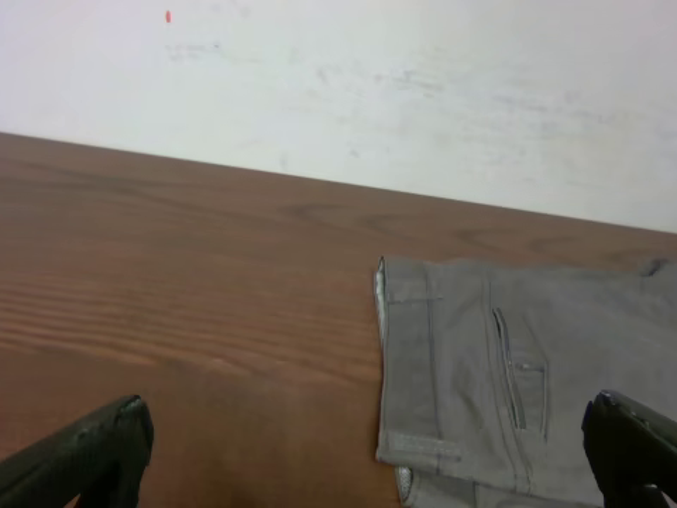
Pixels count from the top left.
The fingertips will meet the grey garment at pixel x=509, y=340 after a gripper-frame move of 12.1 centimeters to the right, 16.8 centimeters down and 25.2 centimeters forward.
